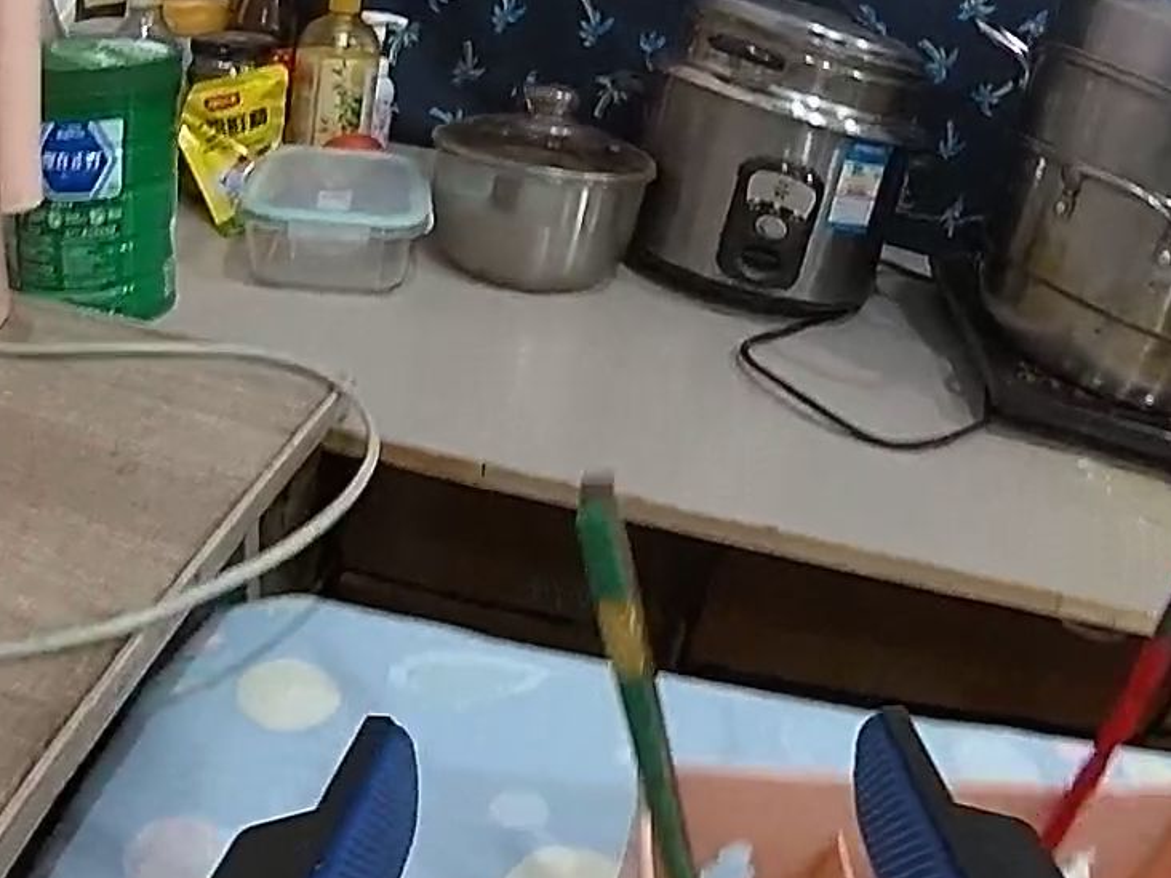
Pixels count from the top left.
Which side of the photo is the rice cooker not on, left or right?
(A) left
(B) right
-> A
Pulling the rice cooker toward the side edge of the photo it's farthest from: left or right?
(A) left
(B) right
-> A
